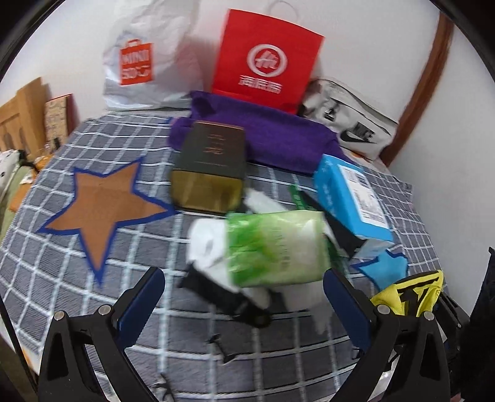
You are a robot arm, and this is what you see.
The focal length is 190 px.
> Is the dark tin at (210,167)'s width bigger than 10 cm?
no
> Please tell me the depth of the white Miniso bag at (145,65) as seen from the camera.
Depth: 24.7 cm.
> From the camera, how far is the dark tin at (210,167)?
Maybe 18.3 cm.
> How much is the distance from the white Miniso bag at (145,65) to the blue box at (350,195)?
roughly 42.8 cm
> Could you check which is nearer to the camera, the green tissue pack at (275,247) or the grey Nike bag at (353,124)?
The green tissue pack is closer to the camera.
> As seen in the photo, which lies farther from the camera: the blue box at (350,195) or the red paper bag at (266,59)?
The red paper bag, by depth.
